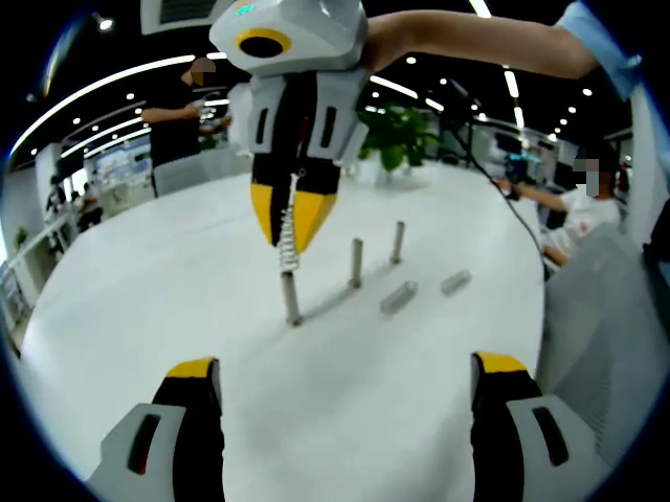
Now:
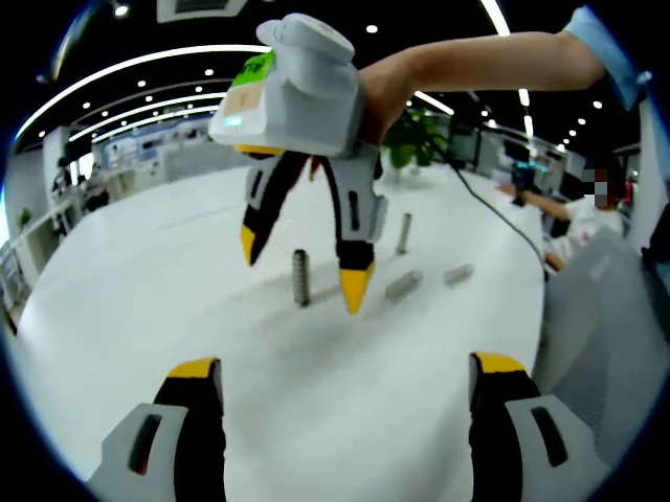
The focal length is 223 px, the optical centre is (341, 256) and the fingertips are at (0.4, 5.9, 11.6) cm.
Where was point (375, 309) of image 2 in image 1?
[370, 322]
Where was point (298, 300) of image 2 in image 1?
[289, 320]
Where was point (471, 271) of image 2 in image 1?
[468, 277]
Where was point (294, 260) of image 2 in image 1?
[282, 281]
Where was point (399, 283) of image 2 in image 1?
[394, 296]
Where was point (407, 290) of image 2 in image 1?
[402, 302]
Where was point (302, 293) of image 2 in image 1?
[291, 312]
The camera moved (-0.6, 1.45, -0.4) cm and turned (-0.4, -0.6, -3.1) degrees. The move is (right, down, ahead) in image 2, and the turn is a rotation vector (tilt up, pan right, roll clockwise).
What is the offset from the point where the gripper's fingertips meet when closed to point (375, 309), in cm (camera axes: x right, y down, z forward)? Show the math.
In image 1: (370, 322)
Lens distortion: too large to triangulate
Depth ≈ 21.4 cm
Right of the camera ≈ 3.4 cm
Down from the camera ≈ 5.2 cm
Offset = (right, down, depth) - fingertips = (3.4, 5.2, 21.4) - (0.4, 5.9, 11.6) = (3.0, -0.7, 9.8) cm
Between the fingers? no
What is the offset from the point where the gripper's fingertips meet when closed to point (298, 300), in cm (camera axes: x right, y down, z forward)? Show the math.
In image 1: (289, 320)
Lens distortion: too large to triangulate
Depth ≈ 20.9 cm
Right of the camera ≈ -4.1 cm
Down from the camera ≈ 4.3 cm
Offset = (right, down, depth) - fingertips = (-4.1, 4.3, 20.9) - (0.4, 5.9, 11.6) = (-4.5, -1.6, 9.3) cm
Between the fingers? no
